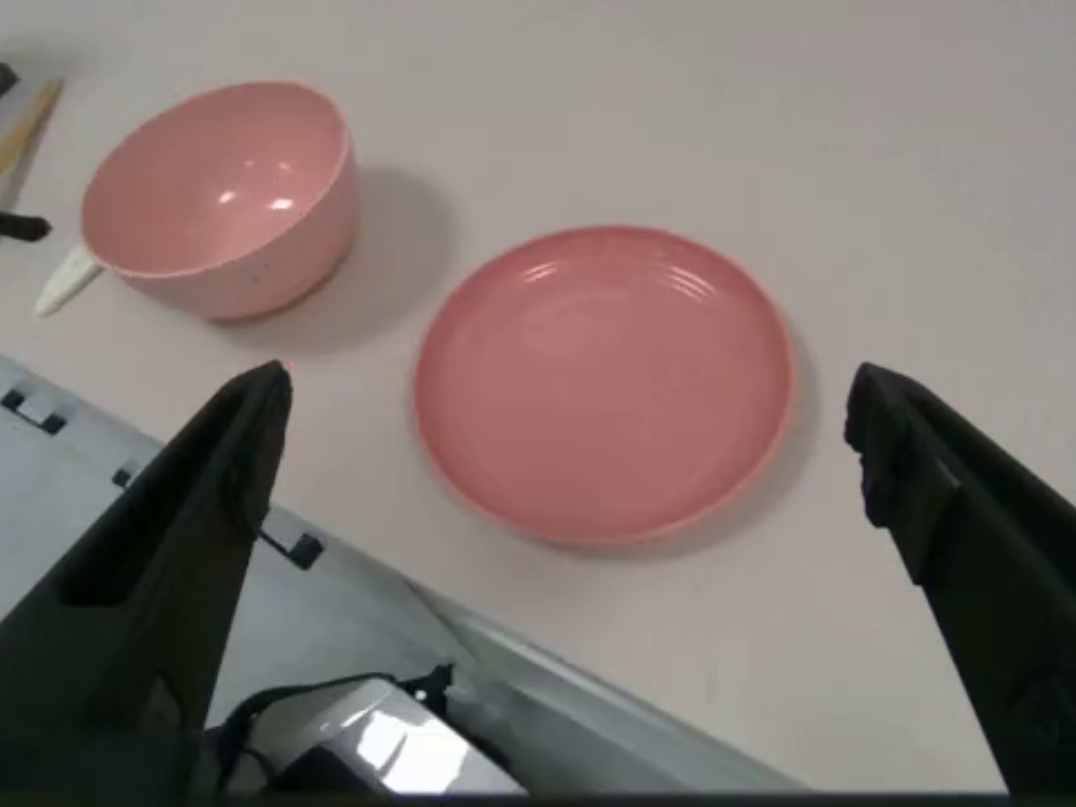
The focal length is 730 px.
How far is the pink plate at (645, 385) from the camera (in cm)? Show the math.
Actual size ≈ 16.6 cm
Edges: (413, 385), (792, 385)
Size in the image = 792 - 413 = 379 px
Depth = focal length × actual size / size in the image = 730 × 16.6 / 379 = 32.0 cm
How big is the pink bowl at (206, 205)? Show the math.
Actual size ≈ 14.6 cm
Edges: (78, 222), (356, 187)
Size in the image = √((356 - 78)² + (222 - 187)²) = 280 px
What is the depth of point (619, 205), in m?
0.39
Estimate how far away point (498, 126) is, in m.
0.45
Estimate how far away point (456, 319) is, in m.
0.36
